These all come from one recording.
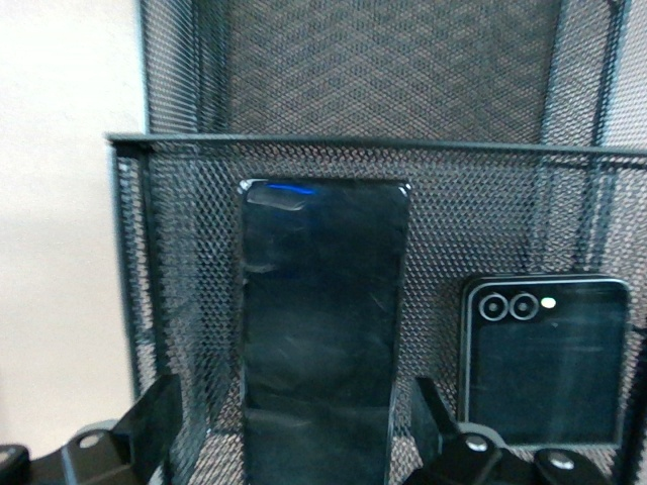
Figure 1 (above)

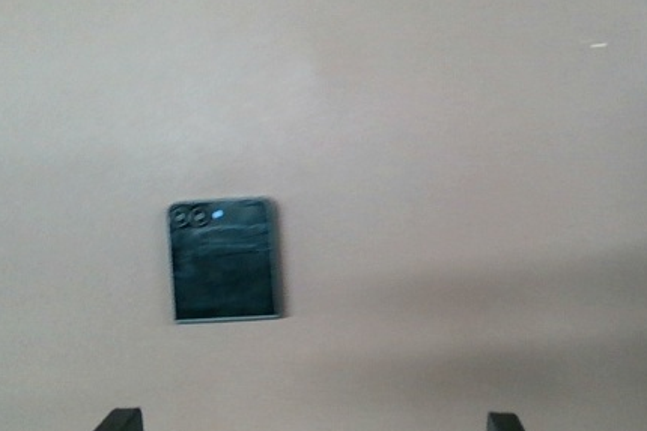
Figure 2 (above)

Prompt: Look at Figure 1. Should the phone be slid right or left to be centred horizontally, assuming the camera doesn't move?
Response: Left

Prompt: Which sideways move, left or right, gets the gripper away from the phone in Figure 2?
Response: Right

